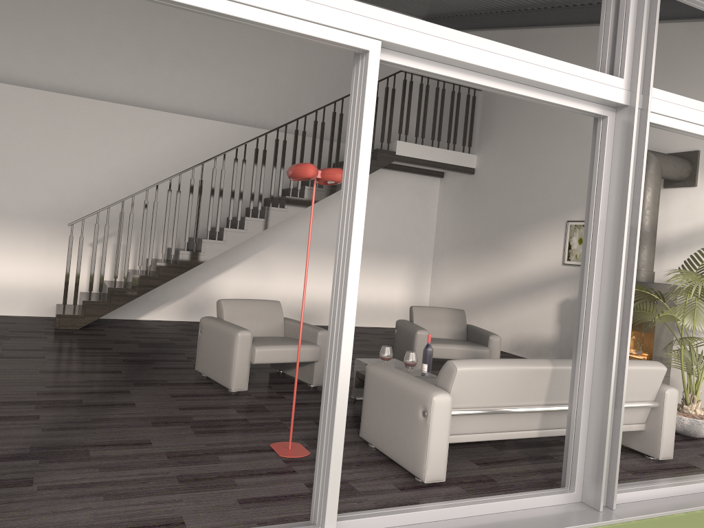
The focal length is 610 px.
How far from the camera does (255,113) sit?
34.0ft

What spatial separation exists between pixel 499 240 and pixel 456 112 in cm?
219

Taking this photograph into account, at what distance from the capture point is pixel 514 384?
3703 millimetres

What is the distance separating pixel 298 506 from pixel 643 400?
103 inches

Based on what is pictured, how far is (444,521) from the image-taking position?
2.97 meters

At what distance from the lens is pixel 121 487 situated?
306 cm

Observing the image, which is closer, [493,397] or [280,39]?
[493,397]

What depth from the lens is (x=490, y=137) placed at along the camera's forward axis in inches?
380

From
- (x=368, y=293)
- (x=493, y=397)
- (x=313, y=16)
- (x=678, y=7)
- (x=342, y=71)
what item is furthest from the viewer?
(x=342, y=71)

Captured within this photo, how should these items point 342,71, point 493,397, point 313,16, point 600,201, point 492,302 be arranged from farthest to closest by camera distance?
1. point 342,71
2. point 492,302
3. point 493,397
4. point 600,201
5. point 313,16

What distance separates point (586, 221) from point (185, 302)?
672 cm

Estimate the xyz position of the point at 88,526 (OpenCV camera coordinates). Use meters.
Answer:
(-1.14, 1.24, 2.63)

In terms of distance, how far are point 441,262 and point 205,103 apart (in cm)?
478

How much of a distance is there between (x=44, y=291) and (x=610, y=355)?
7.36 m

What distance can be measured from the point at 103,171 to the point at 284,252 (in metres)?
2.89

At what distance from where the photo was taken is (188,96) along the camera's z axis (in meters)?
9.87

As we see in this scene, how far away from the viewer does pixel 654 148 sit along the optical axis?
22.8ft

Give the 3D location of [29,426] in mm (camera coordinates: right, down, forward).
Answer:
(-2024, 1167, 3819)

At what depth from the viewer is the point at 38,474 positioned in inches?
123

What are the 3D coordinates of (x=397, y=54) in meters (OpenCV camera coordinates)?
(0.21, -0.85, 2.79)

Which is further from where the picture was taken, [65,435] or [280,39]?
[280,39]

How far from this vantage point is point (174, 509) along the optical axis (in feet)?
9.41

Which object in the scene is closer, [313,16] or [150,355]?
[313,16]
